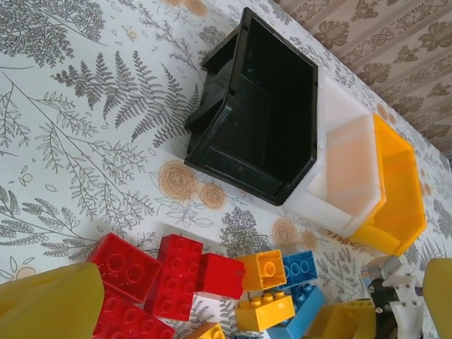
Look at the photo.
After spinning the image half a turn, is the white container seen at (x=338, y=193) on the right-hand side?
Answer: no
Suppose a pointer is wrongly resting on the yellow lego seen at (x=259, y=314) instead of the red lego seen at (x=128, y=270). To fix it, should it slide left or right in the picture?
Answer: left
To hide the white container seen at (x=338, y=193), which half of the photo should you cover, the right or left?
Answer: right
